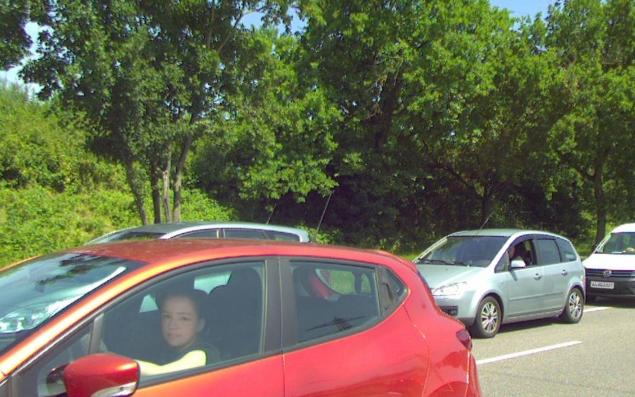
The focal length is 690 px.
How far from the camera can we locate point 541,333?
33.9 ft

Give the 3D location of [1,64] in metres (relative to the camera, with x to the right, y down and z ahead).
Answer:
(-5.27, -2.14, 11.29)

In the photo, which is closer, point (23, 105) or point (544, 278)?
point (544, 278)

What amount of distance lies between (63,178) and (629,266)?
17.2 meters

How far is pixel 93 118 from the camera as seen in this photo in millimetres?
11897

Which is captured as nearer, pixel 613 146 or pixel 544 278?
pixel 544 278

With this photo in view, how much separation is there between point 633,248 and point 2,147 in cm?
1825

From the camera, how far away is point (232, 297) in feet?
10.2

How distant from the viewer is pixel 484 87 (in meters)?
23.7

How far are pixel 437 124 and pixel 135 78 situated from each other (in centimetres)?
1769

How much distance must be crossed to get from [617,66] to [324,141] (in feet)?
33.1

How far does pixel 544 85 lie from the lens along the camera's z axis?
23.9m

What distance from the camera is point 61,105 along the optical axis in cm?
1196

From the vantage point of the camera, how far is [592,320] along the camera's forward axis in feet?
39.3

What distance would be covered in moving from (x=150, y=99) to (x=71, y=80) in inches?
54.5

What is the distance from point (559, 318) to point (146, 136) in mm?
7840

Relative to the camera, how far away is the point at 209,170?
2752 centimetres

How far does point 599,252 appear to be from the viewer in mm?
15751

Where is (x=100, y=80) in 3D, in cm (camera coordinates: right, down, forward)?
(-364, -190, 1146)

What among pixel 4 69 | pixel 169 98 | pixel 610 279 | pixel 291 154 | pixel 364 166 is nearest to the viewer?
pixel 4 69

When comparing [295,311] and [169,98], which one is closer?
[295,311]

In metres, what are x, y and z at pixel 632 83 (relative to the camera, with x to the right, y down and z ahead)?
(10.14, -3.54, 23.03)

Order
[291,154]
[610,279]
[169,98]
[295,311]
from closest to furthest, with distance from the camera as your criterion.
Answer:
[295,311], [169,98], [610,279], [291,154]
